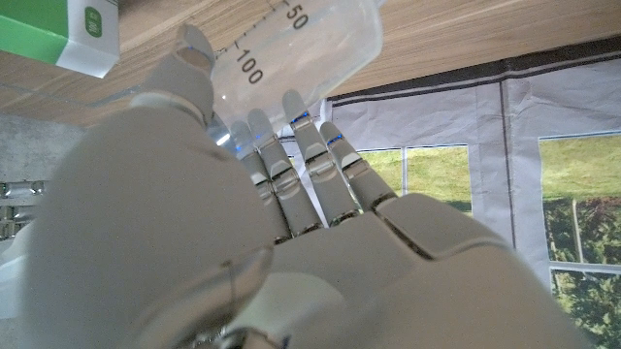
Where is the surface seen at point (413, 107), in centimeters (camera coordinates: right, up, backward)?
(23.4, 14.4, -46.9)

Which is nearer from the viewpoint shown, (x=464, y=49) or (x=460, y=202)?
(x=464, y=49)

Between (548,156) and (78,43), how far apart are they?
64.6cm

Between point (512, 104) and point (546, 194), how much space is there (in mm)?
156

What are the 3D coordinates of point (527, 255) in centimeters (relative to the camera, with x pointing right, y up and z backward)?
(37.7, -11.9, -37.0)

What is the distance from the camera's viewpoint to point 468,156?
0.422 m

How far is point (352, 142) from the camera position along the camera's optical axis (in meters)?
0.514

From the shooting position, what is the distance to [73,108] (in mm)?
516

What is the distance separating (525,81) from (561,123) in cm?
8.7

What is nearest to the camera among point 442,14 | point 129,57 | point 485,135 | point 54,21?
point 54,21

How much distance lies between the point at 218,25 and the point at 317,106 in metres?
0.313

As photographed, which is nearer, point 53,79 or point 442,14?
point 442,14

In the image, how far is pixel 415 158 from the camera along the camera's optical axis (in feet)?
1.496

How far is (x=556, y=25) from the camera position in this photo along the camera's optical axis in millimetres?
324

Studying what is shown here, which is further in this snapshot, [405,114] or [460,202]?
[405,114]

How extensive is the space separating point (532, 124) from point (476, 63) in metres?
0.140

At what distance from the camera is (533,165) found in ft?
1.240

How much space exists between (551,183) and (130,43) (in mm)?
694

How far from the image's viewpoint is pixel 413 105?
0.470 m

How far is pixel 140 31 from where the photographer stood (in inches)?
11.42

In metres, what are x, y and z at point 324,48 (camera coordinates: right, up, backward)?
(0.010, 0.062, -0.112)

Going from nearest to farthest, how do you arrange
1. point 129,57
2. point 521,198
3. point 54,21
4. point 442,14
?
point 54,21 < point 442,14 < point 129,57 < point 521,198

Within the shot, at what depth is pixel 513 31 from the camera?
1.084 feet
